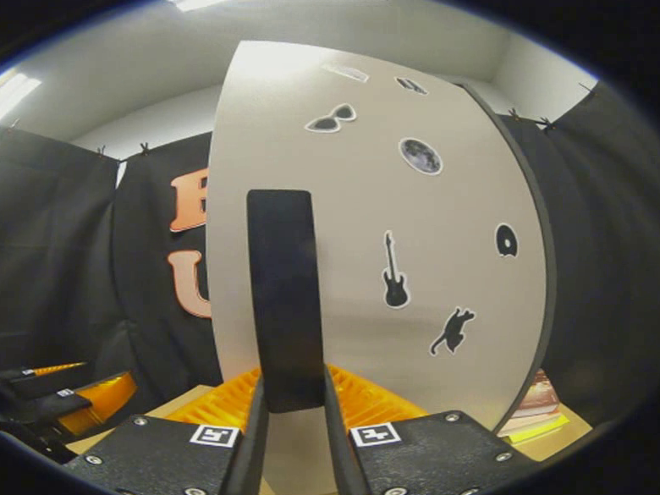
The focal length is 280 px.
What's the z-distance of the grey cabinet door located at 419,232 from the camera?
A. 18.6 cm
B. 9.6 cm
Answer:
A
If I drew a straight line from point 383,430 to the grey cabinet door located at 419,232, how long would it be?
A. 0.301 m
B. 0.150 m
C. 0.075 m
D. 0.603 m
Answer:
B
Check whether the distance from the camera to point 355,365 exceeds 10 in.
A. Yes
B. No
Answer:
B
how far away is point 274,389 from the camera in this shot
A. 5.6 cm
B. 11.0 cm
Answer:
B
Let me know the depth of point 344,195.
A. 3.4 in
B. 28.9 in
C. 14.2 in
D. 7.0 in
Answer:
D
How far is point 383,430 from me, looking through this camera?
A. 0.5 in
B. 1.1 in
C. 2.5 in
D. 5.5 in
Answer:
C
